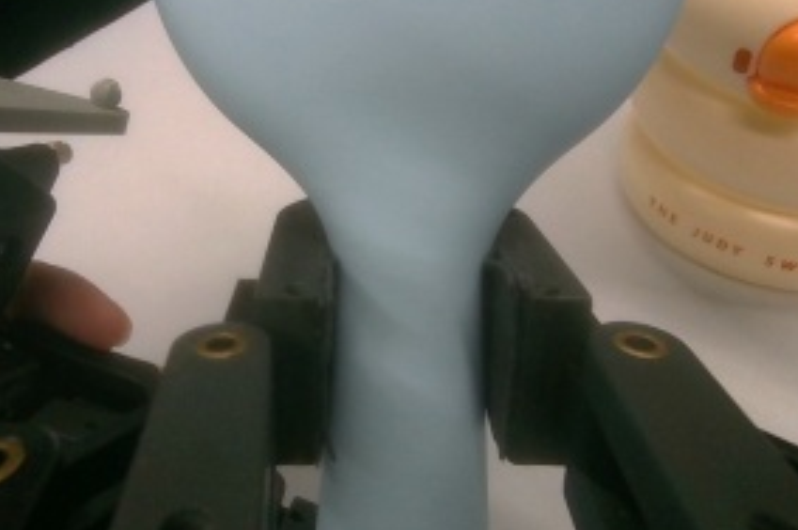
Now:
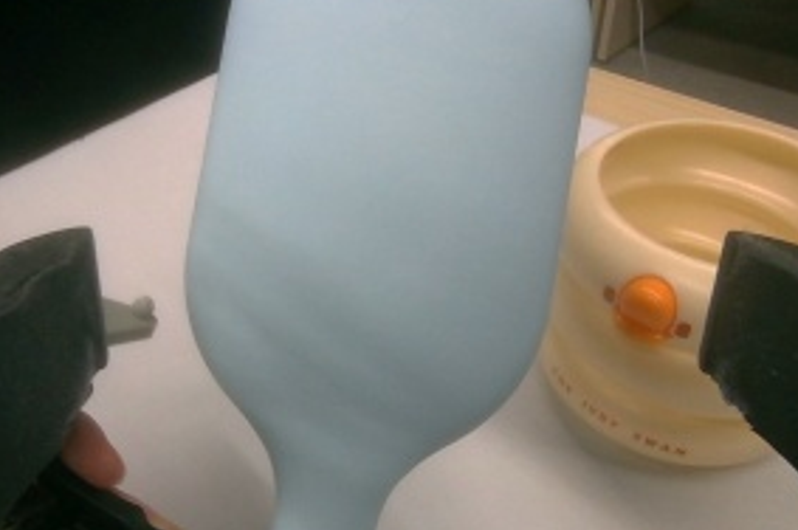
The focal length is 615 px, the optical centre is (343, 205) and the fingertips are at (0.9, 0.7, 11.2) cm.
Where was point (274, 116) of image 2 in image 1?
out of view
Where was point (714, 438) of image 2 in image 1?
out of view
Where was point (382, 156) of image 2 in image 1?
out of view
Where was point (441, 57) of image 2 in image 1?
out of view
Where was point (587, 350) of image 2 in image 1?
[698, 161]
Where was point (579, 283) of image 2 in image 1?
[688, 69]
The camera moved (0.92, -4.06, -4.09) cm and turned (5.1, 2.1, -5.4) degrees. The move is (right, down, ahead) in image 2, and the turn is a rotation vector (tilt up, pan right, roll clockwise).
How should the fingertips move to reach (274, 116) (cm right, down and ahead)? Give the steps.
Same point in image 1: out of view, so can't triangulate
Estimated depth ≈ 10.6 cm
Right of the camera = (x − centre x) × depth / focal length = (274 − 343) × 10.6 / 615 = -1.2 cm
Down from the camera = (y − centre y) × depth / focal length = (116 − 205) × 10.6 / 615 = -1.5 cm
Offset = (right, down, depth) − fingertips = (-1.2, -1.5, 10.6) − (0.9, 0.7, 11.2) = (-2.1, -2.2, -0.6) cm
Is that point where the fingertips would close? no
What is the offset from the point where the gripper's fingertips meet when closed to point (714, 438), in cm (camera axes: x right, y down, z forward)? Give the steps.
Same point in image 1: out of view, so can't triangulate
Estimated depth ≈ 21.2 cm
Right of the camera ≈ 13.0 cm
Down from the camera ≈ 8.1 cm
Offset = (right, down, depth) − fingertips = (13.0, 8.1, 21.2) − (0.9, 0.7, 11.2) = (12.1, 7.4, 10.0) cm
Is that point where the fingertips would close? no
